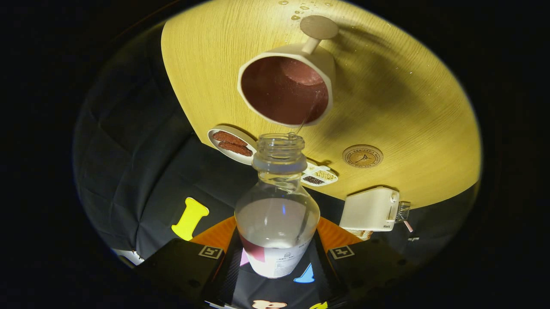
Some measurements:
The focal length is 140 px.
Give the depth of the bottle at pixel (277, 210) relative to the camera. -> 3.3 in
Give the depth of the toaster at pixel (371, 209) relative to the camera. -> 12.5 in
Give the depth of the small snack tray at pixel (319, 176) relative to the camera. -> 15.7 in
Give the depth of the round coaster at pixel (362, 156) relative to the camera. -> 10.5 in
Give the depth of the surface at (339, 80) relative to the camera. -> 5.8 in
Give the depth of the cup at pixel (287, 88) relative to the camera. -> 6.0 in
